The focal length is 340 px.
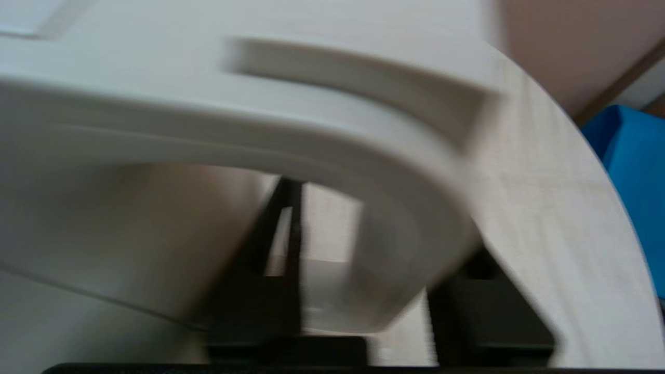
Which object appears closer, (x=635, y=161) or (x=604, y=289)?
(x=604, y=289)

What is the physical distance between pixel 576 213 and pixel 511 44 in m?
0.316

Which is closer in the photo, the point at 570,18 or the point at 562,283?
the point at 562,283

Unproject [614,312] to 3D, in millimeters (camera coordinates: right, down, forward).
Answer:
(181, 81, 214)

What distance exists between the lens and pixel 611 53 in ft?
1.555

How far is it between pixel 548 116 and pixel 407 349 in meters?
0.222

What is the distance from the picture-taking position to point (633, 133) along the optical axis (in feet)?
1.606

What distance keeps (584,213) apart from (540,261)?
0.175 ft

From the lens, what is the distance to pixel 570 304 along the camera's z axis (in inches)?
8.51

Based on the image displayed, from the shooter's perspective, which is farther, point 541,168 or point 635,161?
point 635,161

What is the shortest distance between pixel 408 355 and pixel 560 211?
0.156 metres

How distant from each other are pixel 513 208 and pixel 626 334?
0.328 ft

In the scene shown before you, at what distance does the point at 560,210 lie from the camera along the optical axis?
0.245 m

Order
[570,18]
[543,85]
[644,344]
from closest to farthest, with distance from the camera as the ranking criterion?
[644,344] → [570,18] → [543,85]

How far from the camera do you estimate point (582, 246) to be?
0.235m

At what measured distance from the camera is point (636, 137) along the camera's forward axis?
0.490 metres

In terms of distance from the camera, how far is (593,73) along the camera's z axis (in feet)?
1.656

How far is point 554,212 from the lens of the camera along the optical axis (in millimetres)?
245

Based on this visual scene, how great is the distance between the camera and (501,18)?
429 millimetres

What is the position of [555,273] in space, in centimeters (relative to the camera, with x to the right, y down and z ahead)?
(15.1, 5.9, 22.6)

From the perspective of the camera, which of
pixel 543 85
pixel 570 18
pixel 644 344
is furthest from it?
pixel 543 85

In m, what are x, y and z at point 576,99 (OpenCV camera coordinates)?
(0.404, -0.147, 0.554)

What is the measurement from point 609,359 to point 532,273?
0.200ft
